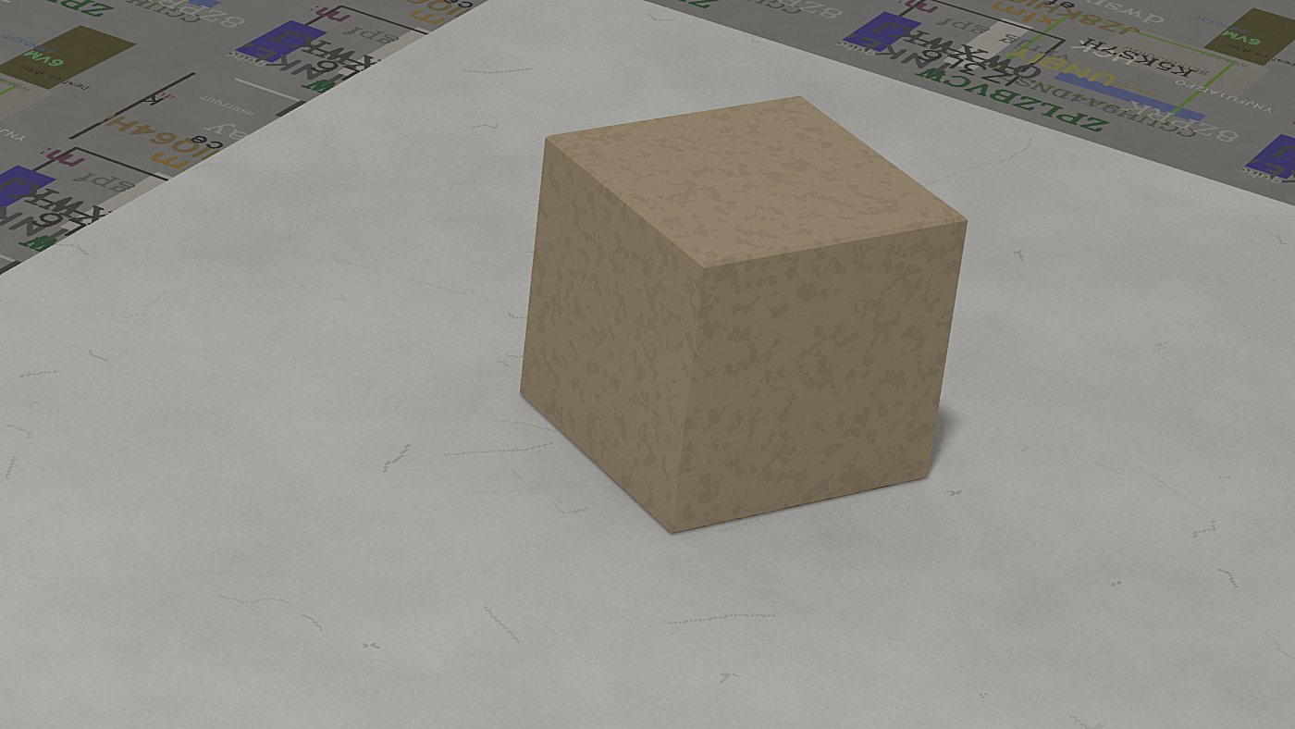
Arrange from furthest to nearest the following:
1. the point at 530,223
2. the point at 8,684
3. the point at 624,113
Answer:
the point at 624,113 → the point at 530,223 → the point at 8,684

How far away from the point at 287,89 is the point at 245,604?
2116 mm

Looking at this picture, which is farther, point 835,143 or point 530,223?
point 530,223

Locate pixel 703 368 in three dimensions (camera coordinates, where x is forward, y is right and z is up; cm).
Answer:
(80.4, 1.1, -0.1)

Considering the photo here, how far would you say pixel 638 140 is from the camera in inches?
33.08

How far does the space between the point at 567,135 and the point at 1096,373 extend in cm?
14.5

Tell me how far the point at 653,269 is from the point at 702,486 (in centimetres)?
4.6

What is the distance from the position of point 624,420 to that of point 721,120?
0.07 m

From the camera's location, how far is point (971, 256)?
3.123ft

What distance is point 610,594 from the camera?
0.80 m

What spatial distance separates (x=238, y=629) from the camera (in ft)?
2.53

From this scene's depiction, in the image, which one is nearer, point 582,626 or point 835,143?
point 582,626

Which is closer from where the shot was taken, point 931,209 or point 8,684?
point 8,684

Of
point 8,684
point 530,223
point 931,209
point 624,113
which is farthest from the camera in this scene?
point 624,113

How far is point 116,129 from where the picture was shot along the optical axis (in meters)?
2.79

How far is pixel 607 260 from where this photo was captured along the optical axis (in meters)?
0.82

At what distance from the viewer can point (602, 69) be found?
1027 mm

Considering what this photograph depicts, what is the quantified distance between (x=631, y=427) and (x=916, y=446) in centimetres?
6.4

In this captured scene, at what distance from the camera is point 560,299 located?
2.771 feet

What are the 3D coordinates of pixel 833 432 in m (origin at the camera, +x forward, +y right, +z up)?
(0.832, 0.039, -0.014)

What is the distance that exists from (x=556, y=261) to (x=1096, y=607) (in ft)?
0.44

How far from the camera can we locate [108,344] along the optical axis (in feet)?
2.85

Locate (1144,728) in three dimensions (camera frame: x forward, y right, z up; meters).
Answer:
(0.775, 0.097, -0.071)
